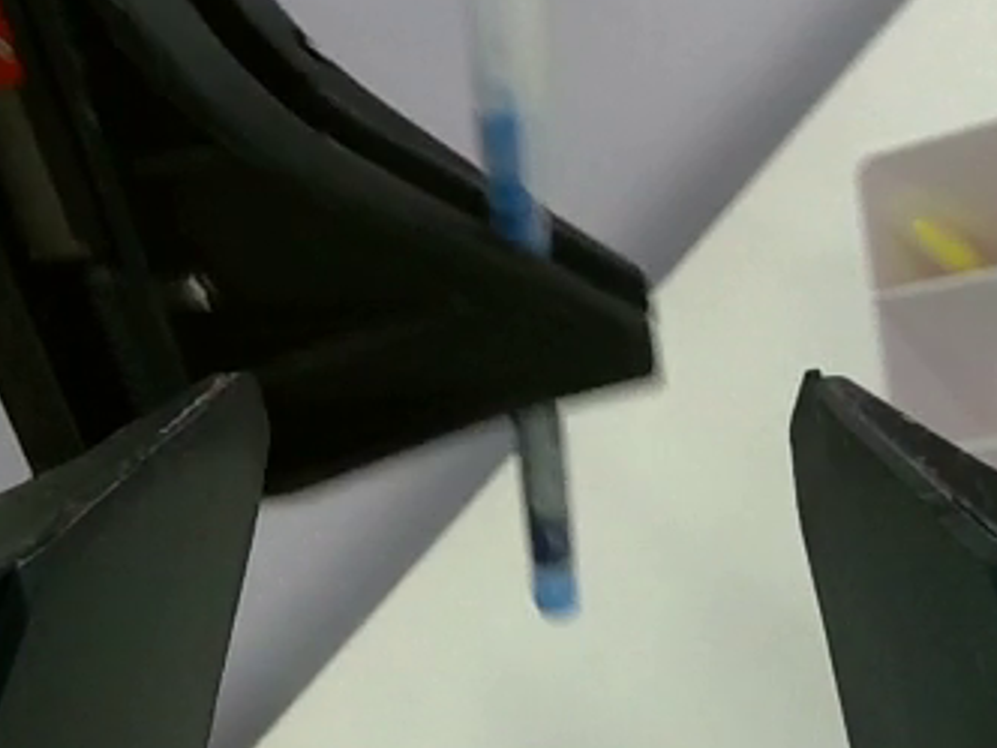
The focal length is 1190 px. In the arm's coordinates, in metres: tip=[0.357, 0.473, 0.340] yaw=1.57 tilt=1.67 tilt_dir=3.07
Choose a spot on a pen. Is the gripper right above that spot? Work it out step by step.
Pen: pixel (506, 157)
Where the gripper would land: below the picture
Offset right in the picture: about -0.006 m
Offset up in the picture: about 0.059 m
Picture right, in the arm's axes = (cos(yaw), sin(yaw)) = (cos(1.57), sin(1.57)) = (0.001, 1.000)
Picture up, in the arm's axes = (-sin(yaw), cos(yaw)) = (-1.000, 0.001)
Move = offset right * picture right + offset up * picture up = -0.006 * (0.001, 1.000) + 0.059 * (-1.000, 0.001) = (-0.059, -0.006) m
New position = tip + move = (0.357, 0.473) + (-0.059, -0.006) = (0.298, 0.467) m
Distance to move = sqrt((-0.059)^2 + (-0.006)^2) = 0.059 m
Lined up (within 0.02 m)? 0.059 >= 0.02, so no
